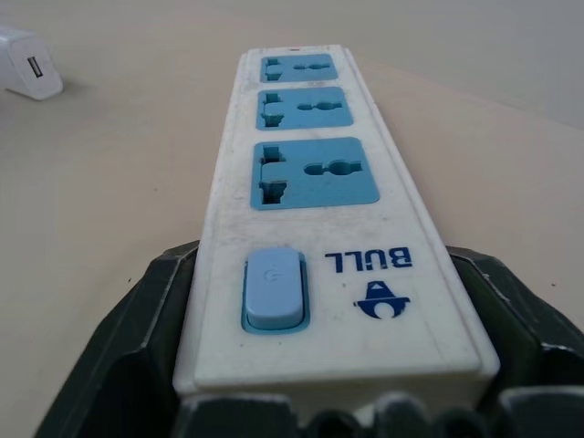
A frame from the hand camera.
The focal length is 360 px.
Can you tell if pixel (265,231) is more than 0.036 m away from the camera? Answer yes or no.
Yes.
Estimate how far from the lens pixel (440,268) is. [metres]
0.071
Give the pixel coordinates of a charger.
(27,74)
